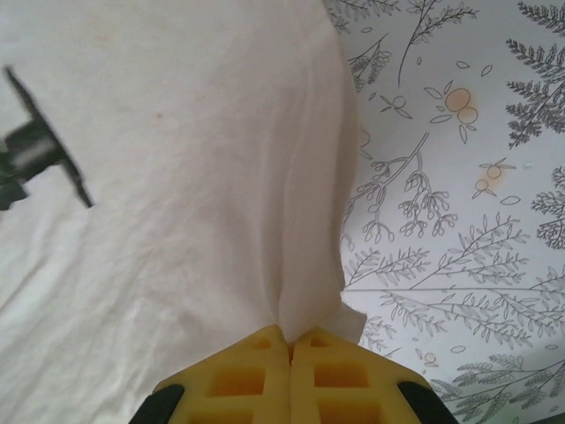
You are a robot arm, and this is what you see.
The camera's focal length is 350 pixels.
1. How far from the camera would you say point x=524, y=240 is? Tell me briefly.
From the lens, point x=524, y=240 is about 18.4 centimetres away.
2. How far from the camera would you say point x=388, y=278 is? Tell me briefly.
From the lens, point x=388, y=278 is about 20.3 centimetres away.
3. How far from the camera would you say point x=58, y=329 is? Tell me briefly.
From the lens, point x=58, y=329 is about 26.8 centimetres away.
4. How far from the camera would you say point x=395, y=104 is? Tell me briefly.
From the lens, point x=395, y=104 is about 19.1 centimetres away.
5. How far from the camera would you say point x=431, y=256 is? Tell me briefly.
From the lens, point x=431, y=256 is about 19.6 centimetres away.
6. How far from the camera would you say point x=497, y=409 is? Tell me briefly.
From the lens, point x=497, y=409 is about 19.8 centimetres away.
